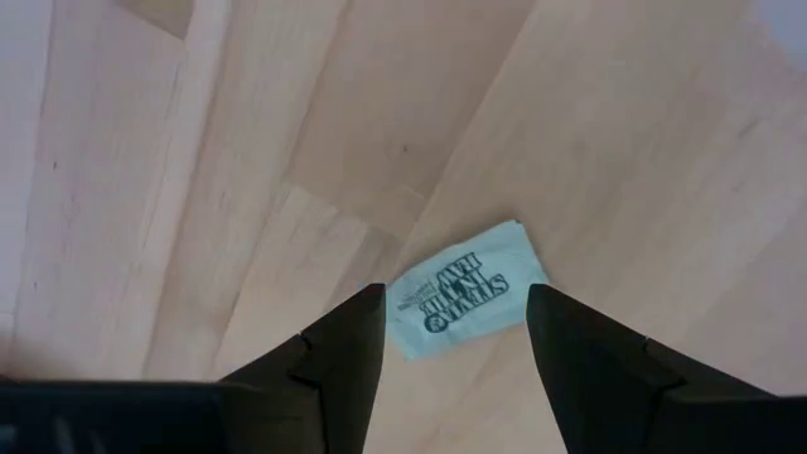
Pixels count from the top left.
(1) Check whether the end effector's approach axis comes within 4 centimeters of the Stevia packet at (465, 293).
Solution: yes
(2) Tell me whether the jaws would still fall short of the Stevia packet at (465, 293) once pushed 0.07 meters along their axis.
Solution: no
